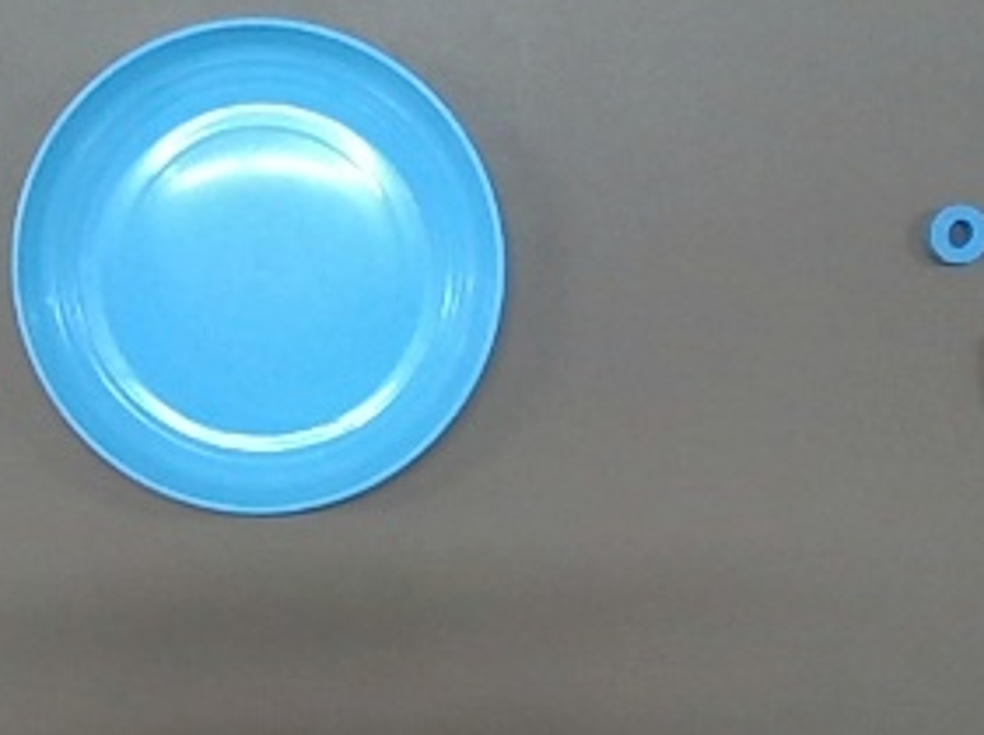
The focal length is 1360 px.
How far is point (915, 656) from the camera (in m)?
0.59
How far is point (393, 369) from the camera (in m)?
0.56
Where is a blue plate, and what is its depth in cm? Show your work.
Location: (257, 267)
Endpoints: (12, 269), (506, 269)
Span in pixels = 506 - 12 = 494 px
Actual span ≈ 19.9 cm
Depth = focal length × actual span / span in pixels = 1360 × 19.9 / 494 = 54.8 cm
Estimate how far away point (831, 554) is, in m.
0.58
